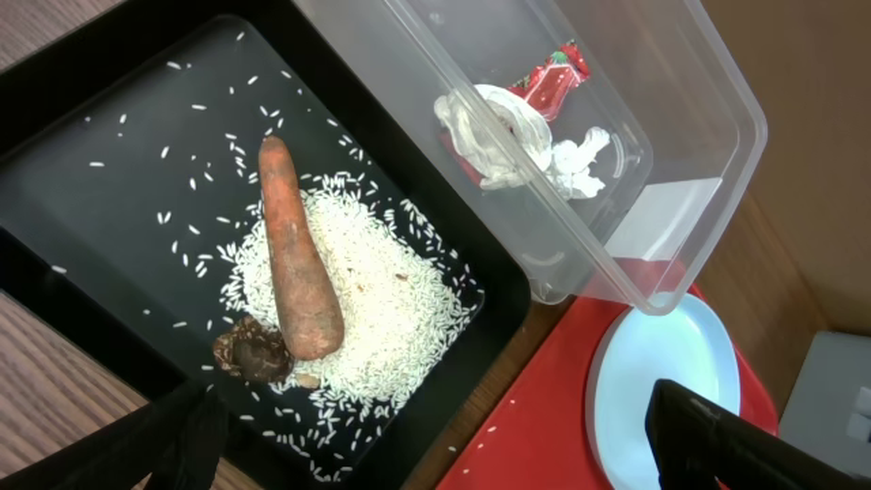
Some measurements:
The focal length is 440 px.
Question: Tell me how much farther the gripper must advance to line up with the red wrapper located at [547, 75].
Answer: Only counting the approach direction, the red wrapper located at [547, 75] is forward of the fingertip plane by 26.9 cm.

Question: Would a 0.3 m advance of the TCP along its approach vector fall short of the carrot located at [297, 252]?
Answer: no

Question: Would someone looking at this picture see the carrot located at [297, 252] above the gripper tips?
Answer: Yes.

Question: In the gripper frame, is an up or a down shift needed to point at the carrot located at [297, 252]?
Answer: In the end effector's frame, pointing straight at the carrot located at [297, 252] requires the gripper to move down.

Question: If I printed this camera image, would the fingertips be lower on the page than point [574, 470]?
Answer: No.

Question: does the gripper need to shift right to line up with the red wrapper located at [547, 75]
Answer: yes

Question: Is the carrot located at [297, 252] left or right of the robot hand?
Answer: In the photo, the carrot located at [297, 252] is found to the left of the gripper.

